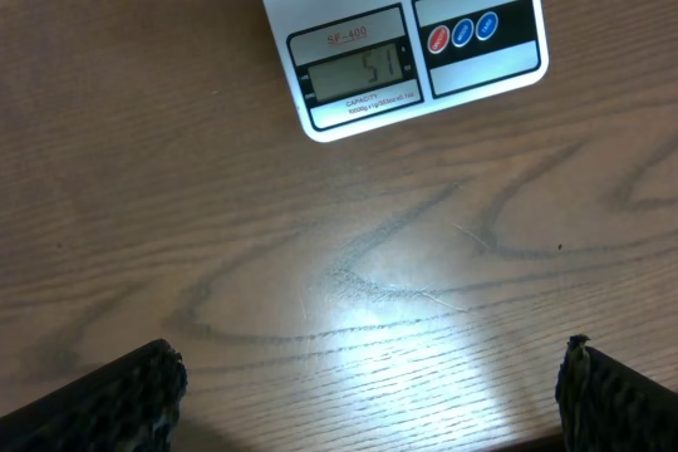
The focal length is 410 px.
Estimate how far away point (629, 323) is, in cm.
28.5
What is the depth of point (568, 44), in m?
0.254
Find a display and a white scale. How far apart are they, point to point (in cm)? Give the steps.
Display: at (367, 69), depth ≈ 23.4 cm
White scale: at (389, 60), depth ≈ 23.4 cm
Gap across the image ≈ 1.4 cm
Depth gap = 23.4 - 23.4 = 0.0 cm
Straight-line distance = sqrt(gap across the image^2 + depth gap^2) = sqrt(1.4^2 + 0.0^2) = 1.4 cm
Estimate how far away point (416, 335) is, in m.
0.281
